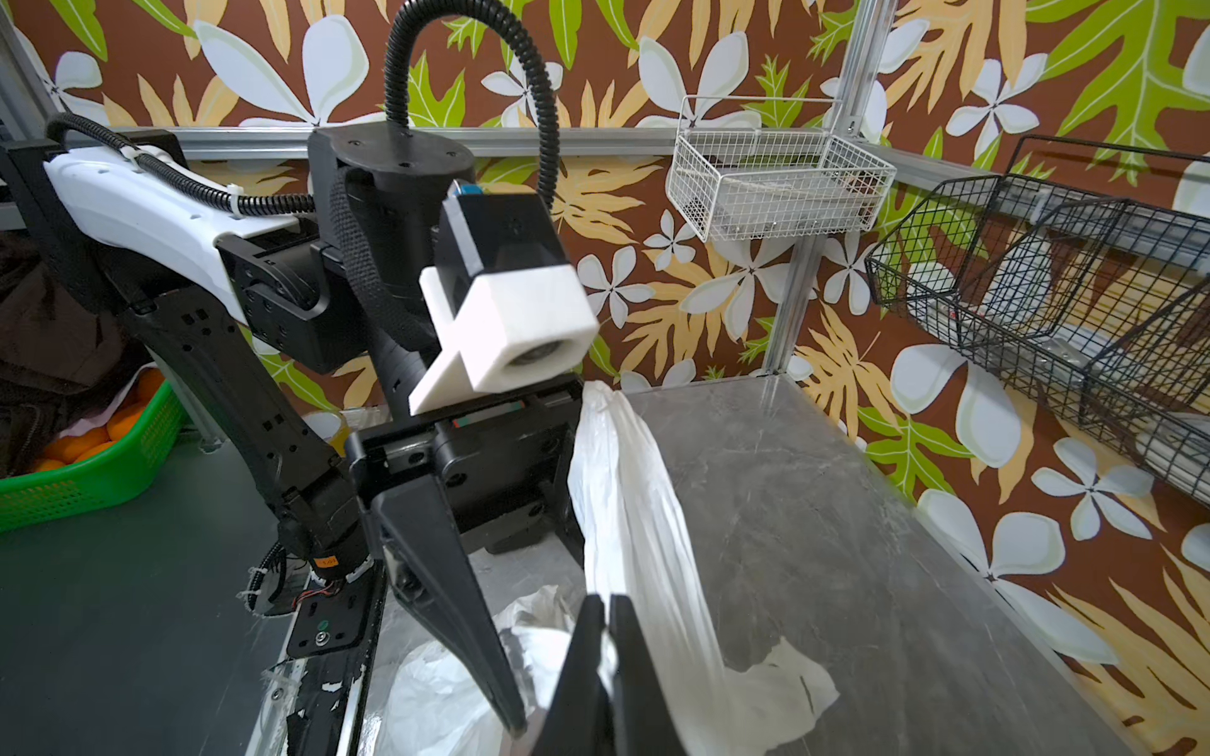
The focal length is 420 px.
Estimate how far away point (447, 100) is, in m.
0.545
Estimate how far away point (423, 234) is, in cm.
17.8
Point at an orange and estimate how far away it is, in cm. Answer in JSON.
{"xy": [120, 426], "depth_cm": 59.9}
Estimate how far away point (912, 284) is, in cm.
58.7
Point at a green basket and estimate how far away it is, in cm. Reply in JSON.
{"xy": [103, 481], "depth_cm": 54.6}
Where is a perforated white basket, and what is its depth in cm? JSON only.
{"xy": [779, 198], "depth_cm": 55.9}
